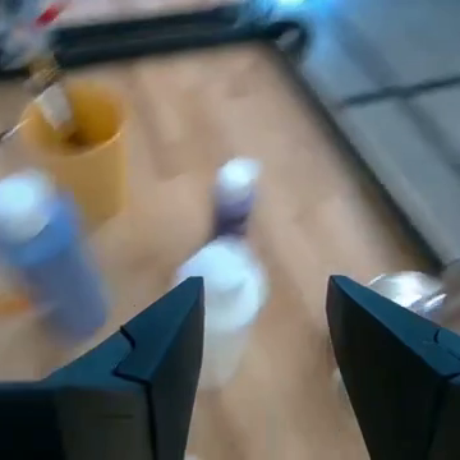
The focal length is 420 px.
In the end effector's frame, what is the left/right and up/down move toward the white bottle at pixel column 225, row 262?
1.6 centimeters left and 3.2 centimeters down
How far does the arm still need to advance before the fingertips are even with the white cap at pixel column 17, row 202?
~10.6 centimeters
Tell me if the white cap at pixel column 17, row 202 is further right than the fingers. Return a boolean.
False
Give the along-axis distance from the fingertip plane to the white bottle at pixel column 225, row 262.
~8.9 centimeters
